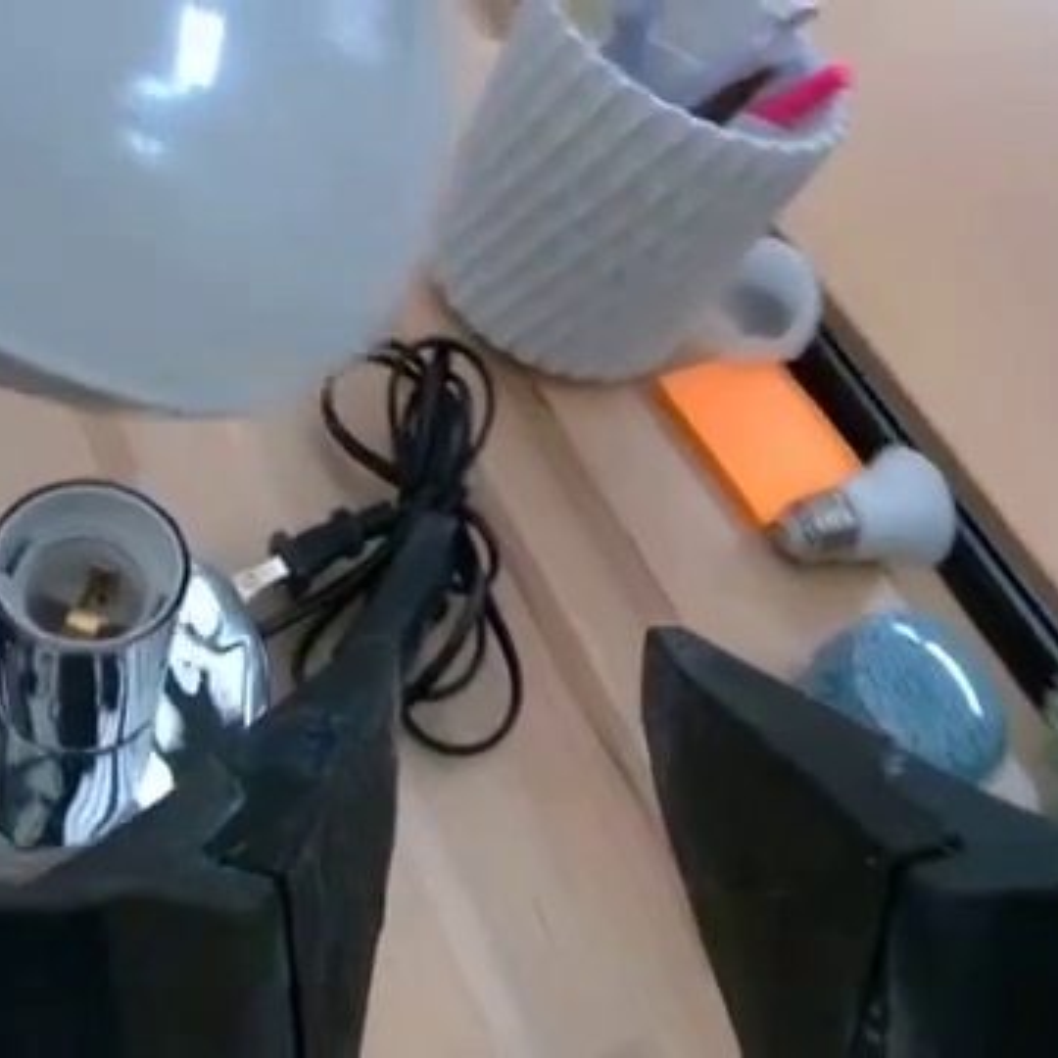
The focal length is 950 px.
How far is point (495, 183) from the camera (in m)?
0.34
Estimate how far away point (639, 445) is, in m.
0.38
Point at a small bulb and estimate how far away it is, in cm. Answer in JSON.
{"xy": [886, 518], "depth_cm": 36.3}
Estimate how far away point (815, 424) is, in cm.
41.9
